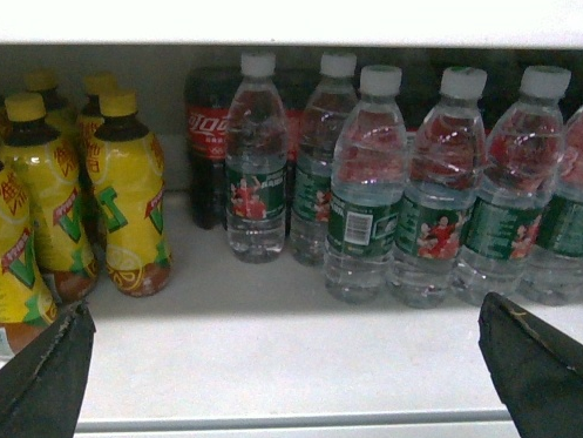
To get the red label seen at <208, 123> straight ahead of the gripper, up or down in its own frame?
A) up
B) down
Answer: B
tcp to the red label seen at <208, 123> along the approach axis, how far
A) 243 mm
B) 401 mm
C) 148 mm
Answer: B
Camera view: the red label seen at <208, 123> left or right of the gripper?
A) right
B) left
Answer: B
